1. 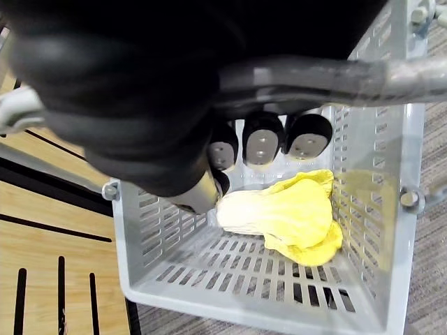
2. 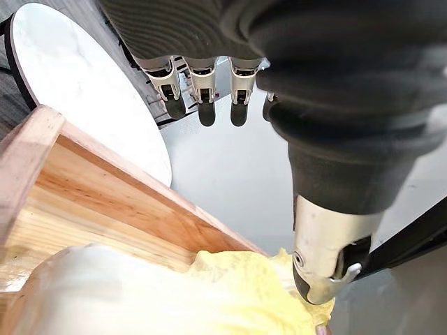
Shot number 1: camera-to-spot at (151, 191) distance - 8 cm
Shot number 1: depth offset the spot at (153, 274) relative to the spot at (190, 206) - 16 cm
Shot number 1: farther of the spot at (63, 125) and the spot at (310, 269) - The spot at (310, 269)
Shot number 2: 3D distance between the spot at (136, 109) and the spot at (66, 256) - 74 cm
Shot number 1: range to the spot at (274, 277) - 25 cm
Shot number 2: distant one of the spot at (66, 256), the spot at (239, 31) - The spot at (66, 256)
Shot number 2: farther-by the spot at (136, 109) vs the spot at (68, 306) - 66 cm
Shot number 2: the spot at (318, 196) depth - 7 cm
